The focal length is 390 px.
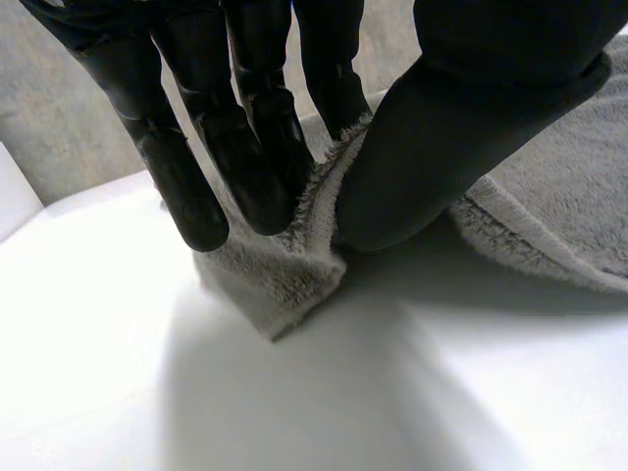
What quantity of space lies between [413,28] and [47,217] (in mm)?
638

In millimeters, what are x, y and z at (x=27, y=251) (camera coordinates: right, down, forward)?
(-314, 14, 418)

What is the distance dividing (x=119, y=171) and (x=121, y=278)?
1.277 ft

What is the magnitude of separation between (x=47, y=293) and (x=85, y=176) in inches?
14.50

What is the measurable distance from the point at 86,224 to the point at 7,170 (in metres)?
0.209

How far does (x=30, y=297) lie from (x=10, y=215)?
0.271 metres

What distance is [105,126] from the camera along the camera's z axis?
0.594m

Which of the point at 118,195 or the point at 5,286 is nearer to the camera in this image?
the point at 5,286

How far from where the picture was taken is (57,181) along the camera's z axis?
606 mm

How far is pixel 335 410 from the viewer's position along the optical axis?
0.156 metres

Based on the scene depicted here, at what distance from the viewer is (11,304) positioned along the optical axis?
312 mm

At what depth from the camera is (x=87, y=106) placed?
57.8cm

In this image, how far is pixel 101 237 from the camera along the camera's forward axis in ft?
1.300

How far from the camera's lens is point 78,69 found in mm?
557

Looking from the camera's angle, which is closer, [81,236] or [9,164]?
[81,236]

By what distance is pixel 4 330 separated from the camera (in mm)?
276

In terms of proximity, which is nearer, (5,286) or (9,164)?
(5,286)

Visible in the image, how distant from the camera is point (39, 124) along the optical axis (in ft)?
1.875

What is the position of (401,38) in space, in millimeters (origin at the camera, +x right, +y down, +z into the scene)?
(147, -339, 648)

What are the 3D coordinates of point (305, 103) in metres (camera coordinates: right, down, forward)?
(-0.016, -0.229, 0.651)

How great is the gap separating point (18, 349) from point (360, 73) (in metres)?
0.604
